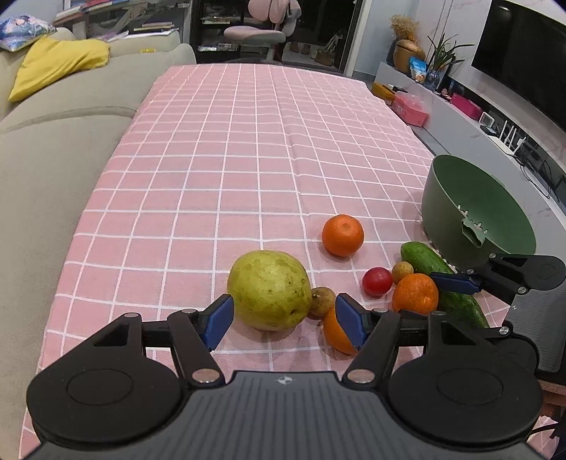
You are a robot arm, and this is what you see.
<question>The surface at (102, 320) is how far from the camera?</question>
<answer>0.180 m.</answer>
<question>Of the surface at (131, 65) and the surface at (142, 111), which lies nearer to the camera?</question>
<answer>The surface at (142, 111).</answer>
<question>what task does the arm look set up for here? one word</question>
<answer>Sorting</answer>
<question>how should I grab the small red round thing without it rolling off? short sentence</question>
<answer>Center the jaws over it and close slowly with light force.</answer>
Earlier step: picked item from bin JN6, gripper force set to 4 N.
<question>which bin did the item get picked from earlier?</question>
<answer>Bin JN6</answer>
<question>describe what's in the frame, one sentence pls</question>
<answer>A black gripper is over a table with a pink checked cloth holding a round green fruit, several orange fruits, a small red one and a dark green bowl, with a sofa and an office chair behind.</answer>
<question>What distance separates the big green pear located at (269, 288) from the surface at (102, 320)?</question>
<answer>0.154 m.</answer>
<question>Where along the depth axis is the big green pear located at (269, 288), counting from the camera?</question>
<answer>0.170 m.</answer>
